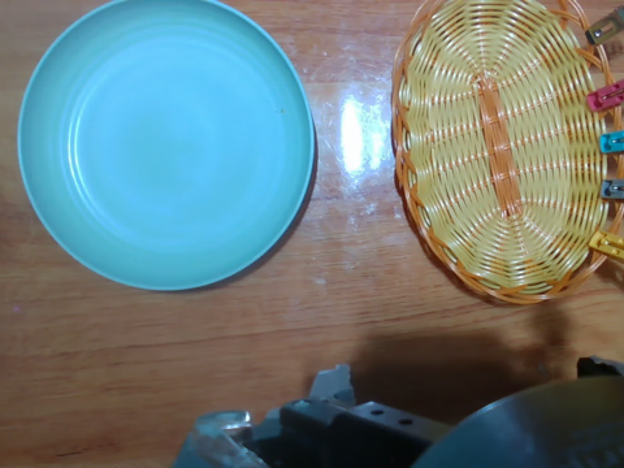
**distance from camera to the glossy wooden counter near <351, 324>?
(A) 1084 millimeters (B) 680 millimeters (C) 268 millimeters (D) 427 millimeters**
D

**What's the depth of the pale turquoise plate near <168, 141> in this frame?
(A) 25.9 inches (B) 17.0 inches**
B

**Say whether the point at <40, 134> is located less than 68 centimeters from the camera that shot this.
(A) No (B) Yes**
B

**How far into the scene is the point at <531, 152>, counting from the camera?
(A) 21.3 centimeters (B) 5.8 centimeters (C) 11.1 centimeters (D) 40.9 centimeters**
D

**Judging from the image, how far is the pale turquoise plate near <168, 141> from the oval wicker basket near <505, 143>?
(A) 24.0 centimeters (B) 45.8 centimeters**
A

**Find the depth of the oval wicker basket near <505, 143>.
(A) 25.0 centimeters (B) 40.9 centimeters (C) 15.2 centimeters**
B

